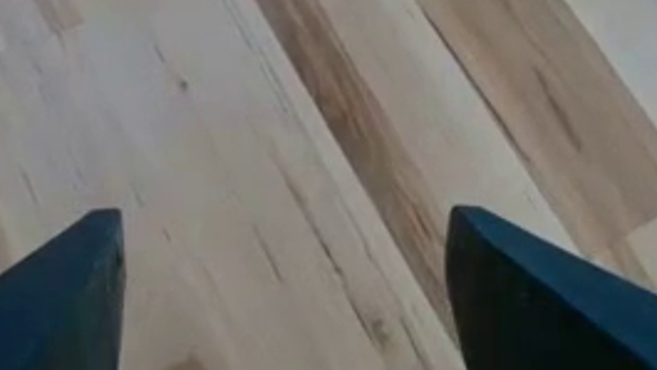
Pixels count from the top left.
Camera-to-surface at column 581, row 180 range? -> 23.4 cm
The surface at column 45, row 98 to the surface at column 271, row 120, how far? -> 6.1 cm
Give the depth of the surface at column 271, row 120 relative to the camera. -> 21.8 cm
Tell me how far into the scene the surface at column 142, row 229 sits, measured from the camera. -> 20.1 cm
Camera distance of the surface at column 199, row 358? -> 19.5 cm
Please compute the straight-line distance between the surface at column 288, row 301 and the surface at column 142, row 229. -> 4.1 cm
